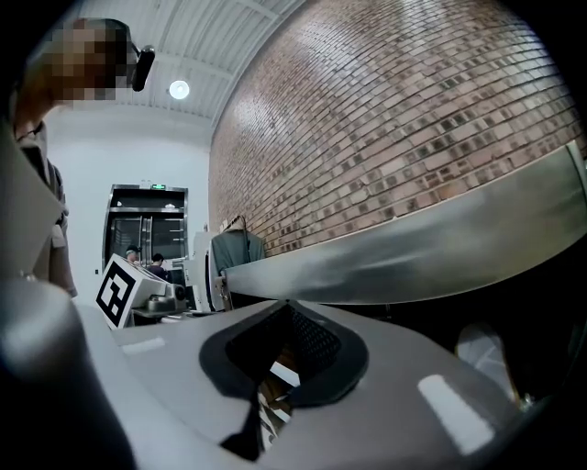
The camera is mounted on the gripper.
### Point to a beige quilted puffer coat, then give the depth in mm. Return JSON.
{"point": null, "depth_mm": null}

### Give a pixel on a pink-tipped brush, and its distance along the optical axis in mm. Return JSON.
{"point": null, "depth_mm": null}

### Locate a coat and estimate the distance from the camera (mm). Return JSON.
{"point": [228, 252], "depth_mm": 977}

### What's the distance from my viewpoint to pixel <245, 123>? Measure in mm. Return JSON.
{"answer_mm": 1627}

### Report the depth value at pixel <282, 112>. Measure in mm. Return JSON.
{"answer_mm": 1025}

